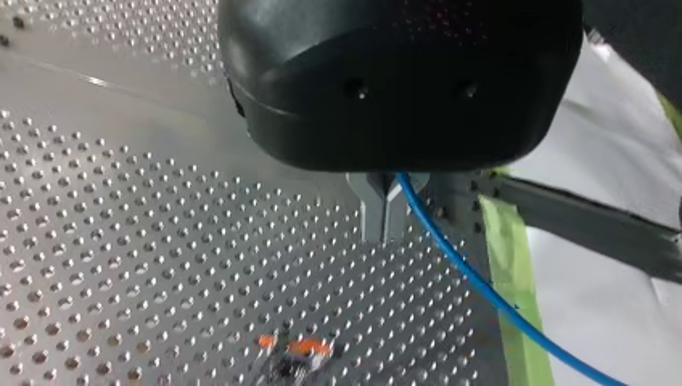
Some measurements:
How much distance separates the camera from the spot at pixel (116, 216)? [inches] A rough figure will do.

I'd say 16 in.

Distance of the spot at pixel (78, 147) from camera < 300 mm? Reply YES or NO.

NO

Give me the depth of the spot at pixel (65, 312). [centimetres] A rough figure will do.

34 cm, roughly.

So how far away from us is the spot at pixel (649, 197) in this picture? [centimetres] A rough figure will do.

I'd say 70 cm.

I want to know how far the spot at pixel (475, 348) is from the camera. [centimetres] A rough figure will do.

It's 45 cm away.

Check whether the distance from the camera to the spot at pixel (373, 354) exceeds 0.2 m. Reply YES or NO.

YES

